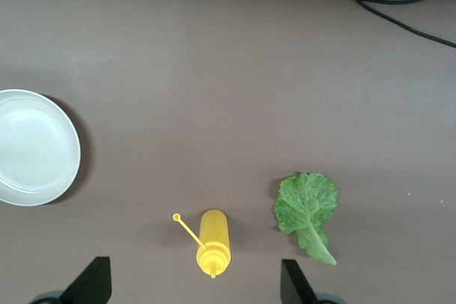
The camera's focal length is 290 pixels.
Left or right: which way must the jaws travel to line up with the leaf?
right
Is the yellow sauce bottle less than 9.8cm away from the gripper tips or not? True or false?
false
fingertips to the leaf, forward component along the approach axis only (centimetres)? Leave out the unit.
34.4
